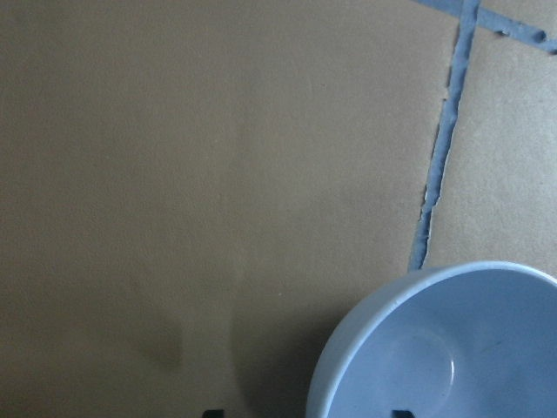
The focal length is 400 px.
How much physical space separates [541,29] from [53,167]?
10.00 inches

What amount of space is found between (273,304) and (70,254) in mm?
90

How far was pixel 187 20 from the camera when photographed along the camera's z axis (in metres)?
0.175

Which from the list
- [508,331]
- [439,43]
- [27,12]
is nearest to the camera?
[27,12]

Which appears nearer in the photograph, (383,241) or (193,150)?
(193,150)

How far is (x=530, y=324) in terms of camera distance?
176 millimetres

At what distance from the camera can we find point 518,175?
0.715 ft

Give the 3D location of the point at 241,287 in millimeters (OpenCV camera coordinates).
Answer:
(-17, 35, 185)

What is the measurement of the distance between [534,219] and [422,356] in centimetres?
9.9

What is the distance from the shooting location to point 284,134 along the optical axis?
7.37 inches

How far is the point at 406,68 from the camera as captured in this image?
0.657 feet

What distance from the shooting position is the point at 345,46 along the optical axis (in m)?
0.192

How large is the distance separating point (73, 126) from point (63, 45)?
0.108 feet

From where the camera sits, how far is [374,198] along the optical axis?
0.652 ft

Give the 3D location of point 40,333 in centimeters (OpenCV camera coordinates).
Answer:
(-9.8, 5.0, 16.6)

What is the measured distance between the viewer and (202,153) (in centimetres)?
17.9

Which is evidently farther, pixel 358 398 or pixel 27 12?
pixel 358 398

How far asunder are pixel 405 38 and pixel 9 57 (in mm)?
176

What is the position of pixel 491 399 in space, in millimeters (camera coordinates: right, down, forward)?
(104, 92, 198)

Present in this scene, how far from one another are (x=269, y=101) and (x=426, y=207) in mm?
95

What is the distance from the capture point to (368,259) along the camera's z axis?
0.199 metres

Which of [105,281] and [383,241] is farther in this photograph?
[383,241]

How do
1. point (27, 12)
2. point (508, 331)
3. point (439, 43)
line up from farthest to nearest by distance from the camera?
point (439, 43), point (508, 331), point (27, 12)
